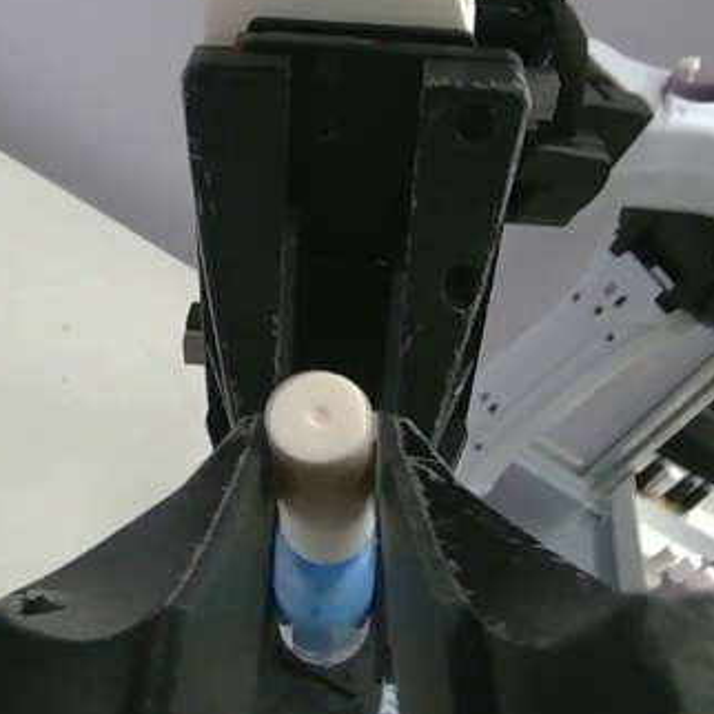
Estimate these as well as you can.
(1) Please find the distance between the small white-capped blue bottle and the gripper's fingertips. [centimeters] Tell me briefly.
Solution: The distance from the fingertips to the small white-capped blue bottle is 1.8 centimeters.
